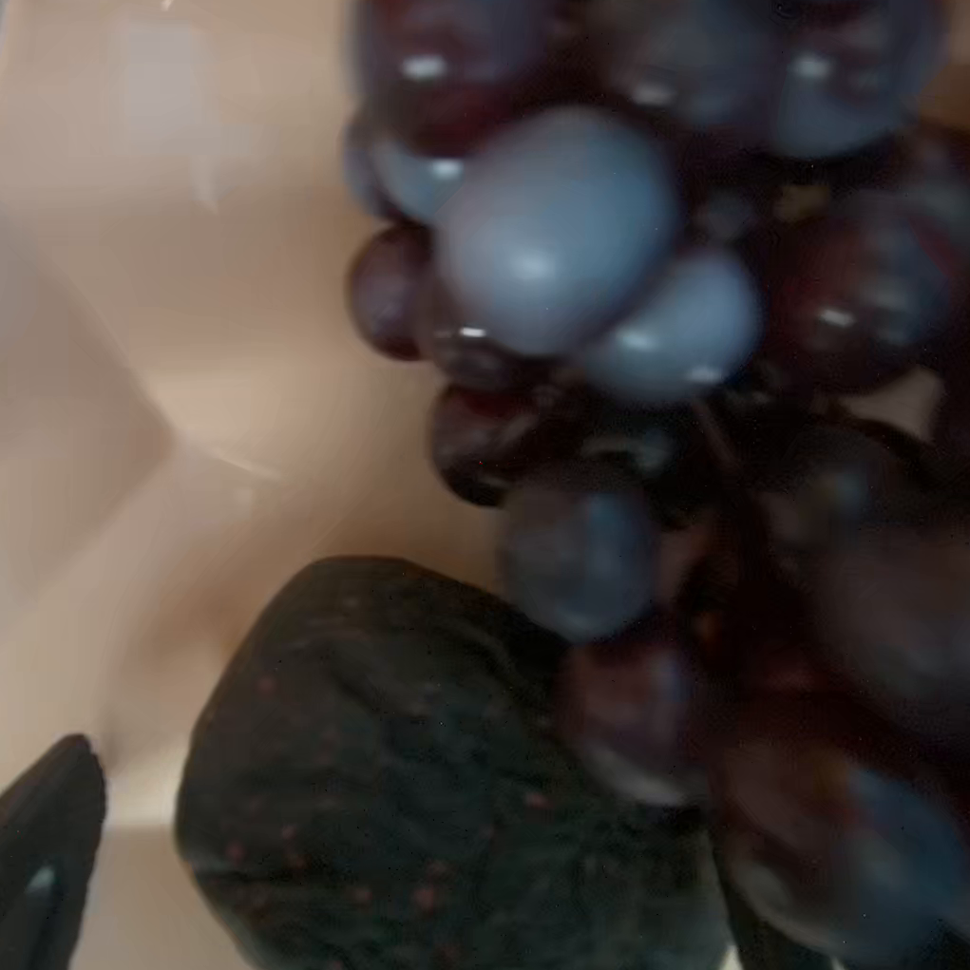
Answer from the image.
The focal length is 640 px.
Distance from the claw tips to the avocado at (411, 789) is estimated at 1.0 in.
